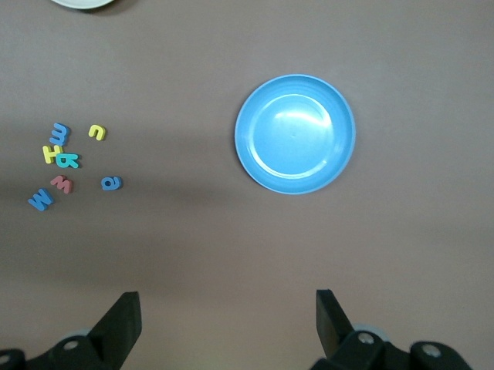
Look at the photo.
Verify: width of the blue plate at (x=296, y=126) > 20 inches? No.
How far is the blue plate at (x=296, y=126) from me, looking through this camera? 511 millimetres.
